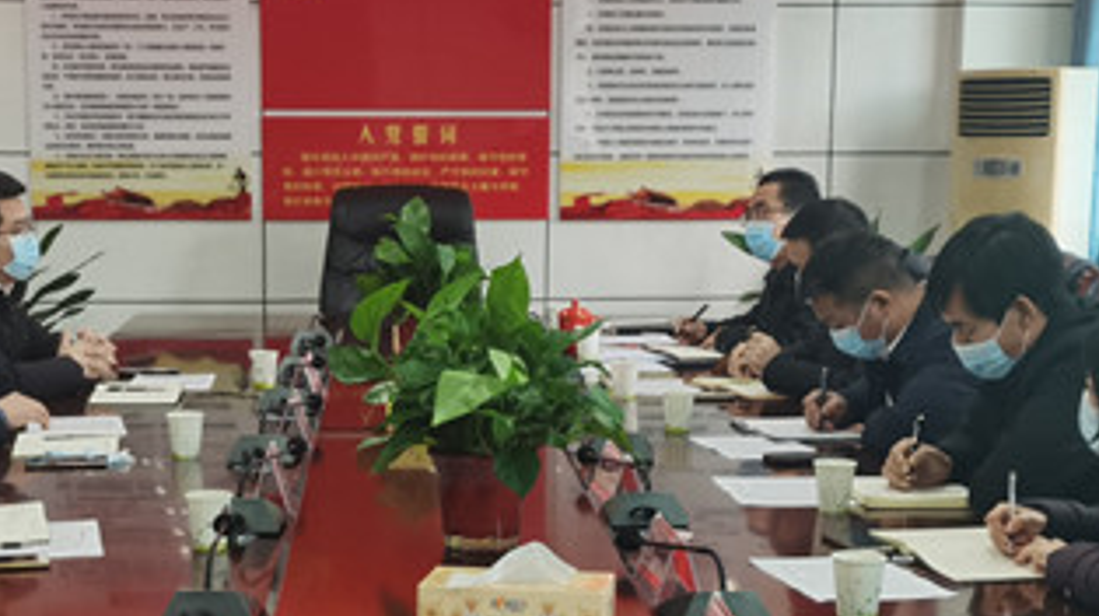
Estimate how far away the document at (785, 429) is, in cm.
484.3
